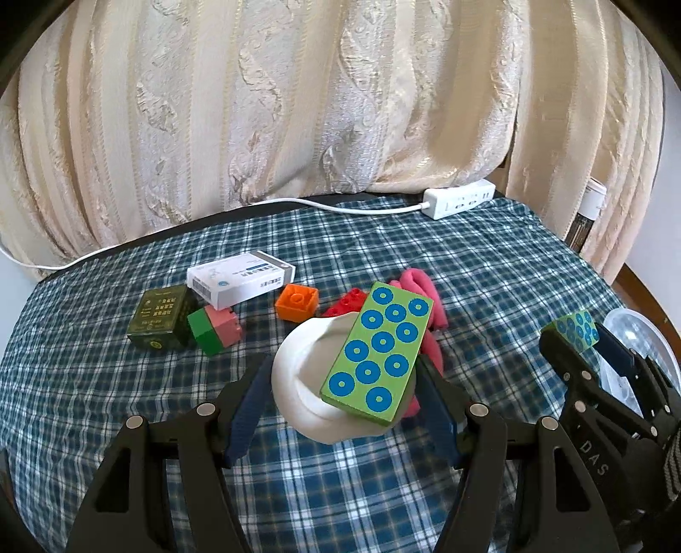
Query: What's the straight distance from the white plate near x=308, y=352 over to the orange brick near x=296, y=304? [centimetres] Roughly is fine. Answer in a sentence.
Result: The distance of the white plate near x=308, y=352 from the orange brick near x=296, y=304 is about 13 centimeters.
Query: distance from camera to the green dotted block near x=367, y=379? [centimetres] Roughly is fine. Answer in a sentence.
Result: The depth of the green dotted block near x=367, y=379 is 10 centimeters.
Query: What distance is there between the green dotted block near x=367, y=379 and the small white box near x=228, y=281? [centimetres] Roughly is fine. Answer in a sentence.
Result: The distance from the green dotted block near x=367, y=379 to the small white box near x=228, y=281 is 18 centimeters.
